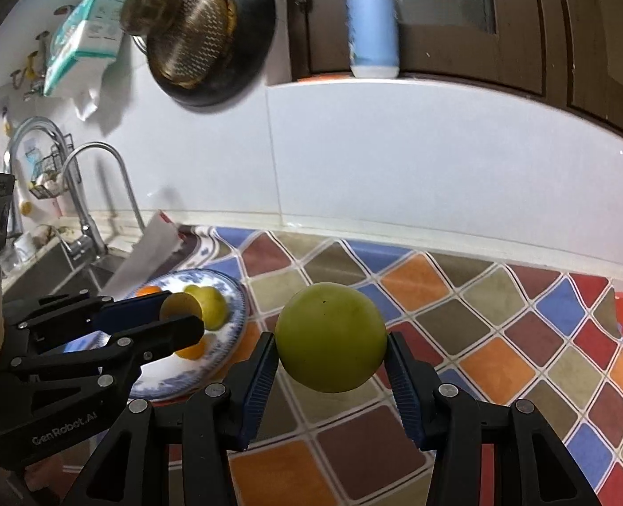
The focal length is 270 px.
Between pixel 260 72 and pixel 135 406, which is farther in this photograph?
pixel 260 72

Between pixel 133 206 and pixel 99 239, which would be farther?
pixel 99 239

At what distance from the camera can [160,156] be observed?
16.78 inches

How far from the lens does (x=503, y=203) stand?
10.87 inches

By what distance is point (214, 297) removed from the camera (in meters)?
0.286

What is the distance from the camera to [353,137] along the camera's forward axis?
12.11 inches

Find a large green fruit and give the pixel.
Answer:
(332, 337)

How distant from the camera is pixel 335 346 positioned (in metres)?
0.095

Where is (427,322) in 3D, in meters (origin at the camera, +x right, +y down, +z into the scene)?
(0.130, 0.078, 0.282)

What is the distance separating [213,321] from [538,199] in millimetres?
419

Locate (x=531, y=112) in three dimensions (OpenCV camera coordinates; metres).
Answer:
(0.244, -0.166, 0.204)

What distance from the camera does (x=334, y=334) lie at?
0.096 meters

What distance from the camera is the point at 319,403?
0.216m

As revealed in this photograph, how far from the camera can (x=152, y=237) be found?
1.347 feet

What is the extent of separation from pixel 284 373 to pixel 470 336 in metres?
0.203

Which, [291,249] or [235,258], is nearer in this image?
[291,249]

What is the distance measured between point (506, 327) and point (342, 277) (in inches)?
8.76

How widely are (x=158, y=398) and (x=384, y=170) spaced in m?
0.356
